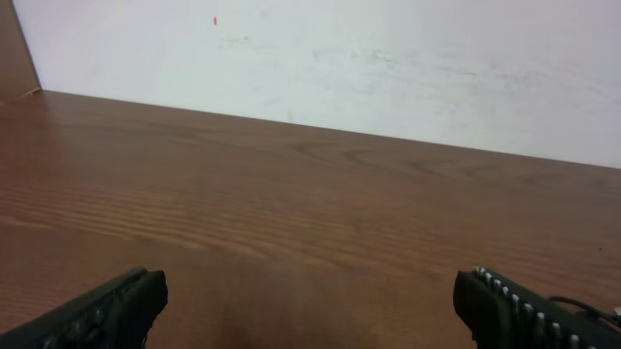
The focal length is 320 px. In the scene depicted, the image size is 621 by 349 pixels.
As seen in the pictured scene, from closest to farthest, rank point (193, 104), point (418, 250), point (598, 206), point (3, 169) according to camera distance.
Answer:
1. point (418, 250)
2. point (3, 169)
3. point (598, 206)
4. point (193, 104)

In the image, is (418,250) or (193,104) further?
(193,104)

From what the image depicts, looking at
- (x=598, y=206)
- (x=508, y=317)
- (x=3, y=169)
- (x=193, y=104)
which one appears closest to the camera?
(x=508, y=317)

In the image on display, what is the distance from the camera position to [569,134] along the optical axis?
1.978 ft

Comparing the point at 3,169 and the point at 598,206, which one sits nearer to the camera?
the point at 3,169

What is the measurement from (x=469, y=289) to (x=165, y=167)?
43.7 cm

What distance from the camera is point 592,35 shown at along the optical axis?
512 mm

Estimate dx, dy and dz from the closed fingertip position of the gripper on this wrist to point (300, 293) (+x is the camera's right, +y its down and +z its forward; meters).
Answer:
(-0.011, 0.076, 0.196)

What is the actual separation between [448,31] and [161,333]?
1.882 ft

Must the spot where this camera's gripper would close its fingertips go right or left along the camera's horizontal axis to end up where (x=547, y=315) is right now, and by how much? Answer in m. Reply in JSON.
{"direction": "right", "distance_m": 0.049}

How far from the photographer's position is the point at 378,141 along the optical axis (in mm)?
607

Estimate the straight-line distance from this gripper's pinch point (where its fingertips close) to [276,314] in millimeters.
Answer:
198

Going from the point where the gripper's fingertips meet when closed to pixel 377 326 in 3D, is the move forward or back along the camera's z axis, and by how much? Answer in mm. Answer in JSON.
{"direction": "forward", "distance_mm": 176}

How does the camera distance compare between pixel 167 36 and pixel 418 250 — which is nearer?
pixel 418 250

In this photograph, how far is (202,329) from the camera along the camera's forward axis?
0.251 meters

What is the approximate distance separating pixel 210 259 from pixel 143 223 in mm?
95

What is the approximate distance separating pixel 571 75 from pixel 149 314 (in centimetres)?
71.1

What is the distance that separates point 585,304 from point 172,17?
2.278ft

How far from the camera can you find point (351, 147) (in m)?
0.568

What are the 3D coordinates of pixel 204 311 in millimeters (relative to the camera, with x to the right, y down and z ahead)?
(-92, 115, 264)

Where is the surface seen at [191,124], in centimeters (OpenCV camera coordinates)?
(-21.9, -9.1, 56.7)

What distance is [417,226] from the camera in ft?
1.304

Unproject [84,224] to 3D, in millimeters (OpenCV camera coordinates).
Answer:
(-243, 53, 332)

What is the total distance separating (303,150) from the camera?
1.753 ft

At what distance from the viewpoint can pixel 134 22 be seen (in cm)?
54.7

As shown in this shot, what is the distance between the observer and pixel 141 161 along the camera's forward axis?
0.449 m

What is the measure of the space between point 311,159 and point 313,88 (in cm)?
15.6
